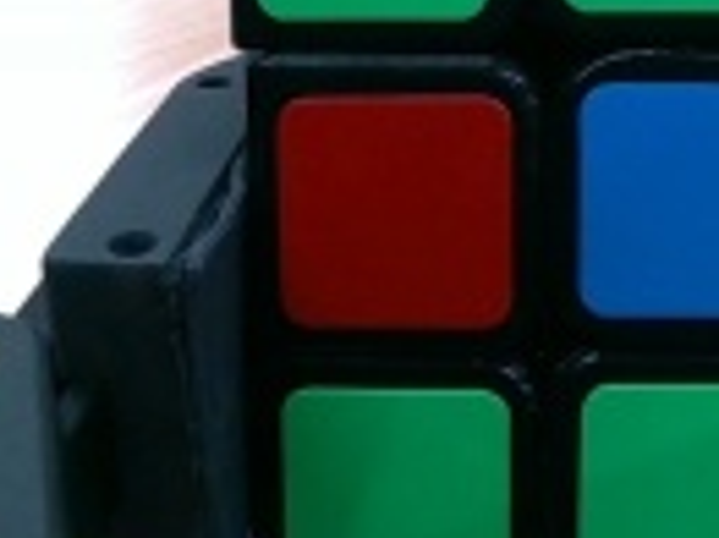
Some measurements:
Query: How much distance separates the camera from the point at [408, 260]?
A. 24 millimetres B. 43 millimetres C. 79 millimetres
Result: C
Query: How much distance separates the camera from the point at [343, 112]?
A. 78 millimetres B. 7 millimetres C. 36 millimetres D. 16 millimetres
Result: A
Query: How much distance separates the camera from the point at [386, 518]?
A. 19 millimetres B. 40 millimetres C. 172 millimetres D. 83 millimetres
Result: D
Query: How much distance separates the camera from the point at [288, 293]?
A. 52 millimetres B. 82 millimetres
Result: B
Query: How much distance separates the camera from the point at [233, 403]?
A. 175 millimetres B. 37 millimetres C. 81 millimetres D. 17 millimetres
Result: C
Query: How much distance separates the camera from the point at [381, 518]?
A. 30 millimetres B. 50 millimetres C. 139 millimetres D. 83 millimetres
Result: D
